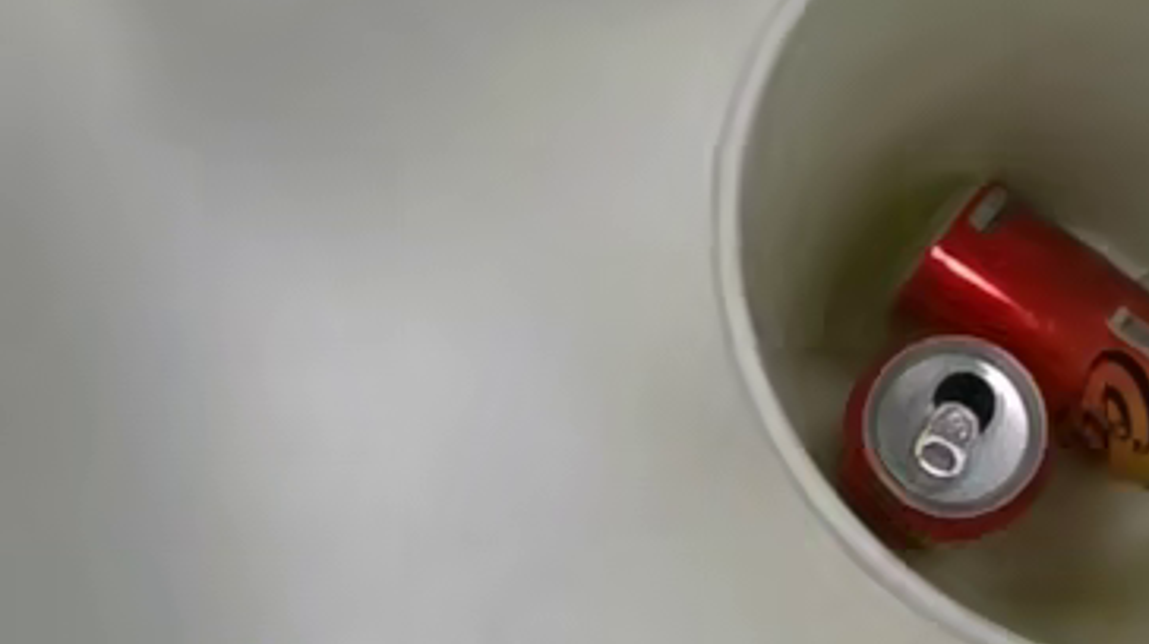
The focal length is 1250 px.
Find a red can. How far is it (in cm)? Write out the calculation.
Position in the image: (1036, 411)
Edge pixels: (844, 440), (1049, 440)
Size in pixels = 1049 - 844 = 205 px
True size ~ 6.0 cm
Depth = focal length * true size / size in pixels = 1250 * 6.0 / 205 = 36.6 cm
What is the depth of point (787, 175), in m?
0.337
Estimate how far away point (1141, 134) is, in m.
0.417
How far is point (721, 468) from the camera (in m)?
0.511
